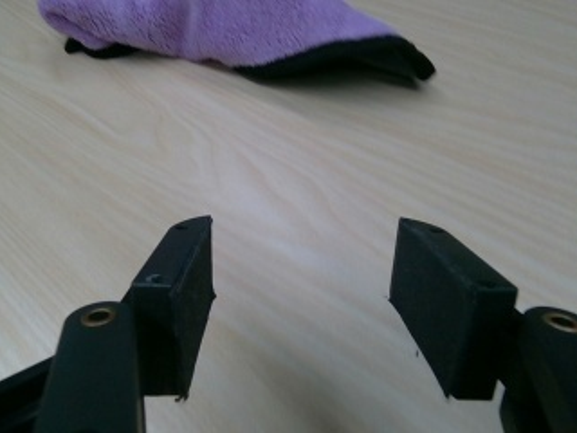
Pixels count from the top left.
Question: Which is closer to where the photo was taken from, point (x=278, y=285) or point (x=164, y=327)?
Answer: point (x=164, y=327)

Question: Along the viewing direction, how far away is point (x=327, y=318) (centimetres)? Leave out the unit.
Answer: 15.1

Question: Depth check: which is nearer the camera, point (x=439, y=307) or point (x=71, y=35)?
Answer: point (x=439, y=307)

Question: Camera-to-point (x=408, y=201) range (centimetres)? Leave out the unit.
Answer: 18.3

Question: Point (x=408, y=201) is how far from point (x=327, y=318) (centimetres)? Leave out the unit.
Answer: 6.9

Question: What's the as-the-crow-flies distance from point (x=164, y=327) to point (x=439, y=307) (centimetres)? Leave out the unit.
Answer: 5.5

Question: If I drew a straight line from point (x=467, y=161) to point (x=71, y=35), how long would it be (centimetres)? Leave out the unit.
Answer: 24.7

Question: Camera distance of point (x=467, y=161) (centimetres)? Leave out the unit.
Answer: 19.8

